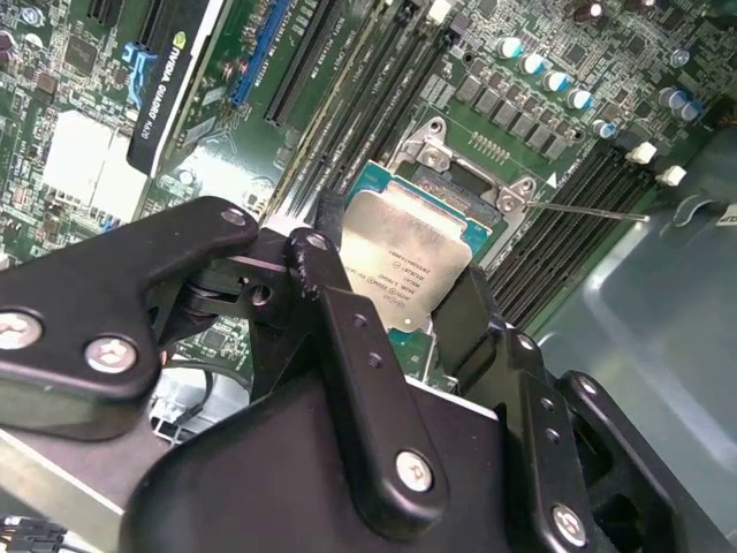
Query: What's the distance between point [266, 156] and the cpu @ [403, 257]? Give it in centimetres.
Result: 11.7 cm
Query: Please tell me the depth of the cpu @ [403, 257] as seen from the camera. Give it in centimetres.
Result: 14.3 cm
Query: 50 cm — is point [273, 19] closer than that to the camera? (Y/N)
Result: Y
